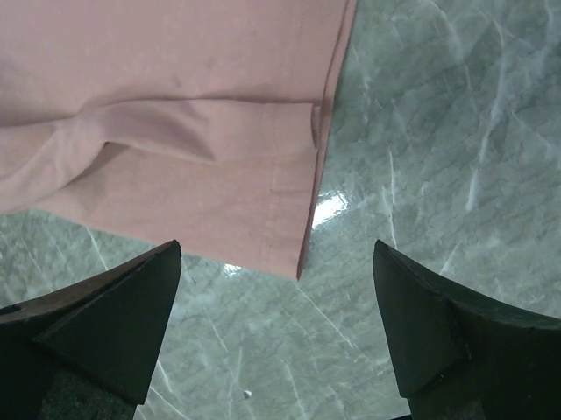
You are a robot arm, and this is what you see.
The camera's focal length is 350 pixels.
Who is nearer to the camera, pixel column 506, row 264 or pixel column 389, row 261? Pixel column 389, row 261
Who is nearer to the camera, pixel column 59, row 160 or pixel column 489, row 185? Pixel column 489, row 185
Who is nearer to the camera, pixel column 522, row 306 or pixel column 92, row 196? Pixel column 522, row 306
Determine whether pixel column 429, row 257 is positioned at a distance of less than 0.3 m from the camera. Yep
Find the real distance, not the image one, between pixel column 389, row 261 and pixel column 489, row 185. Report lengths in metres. ~0.106 m
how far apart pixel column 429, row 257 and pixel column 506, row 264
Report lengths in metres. ~0.044 m
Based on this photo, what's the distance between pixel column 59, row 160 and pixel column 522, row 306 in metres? ~0.311 m
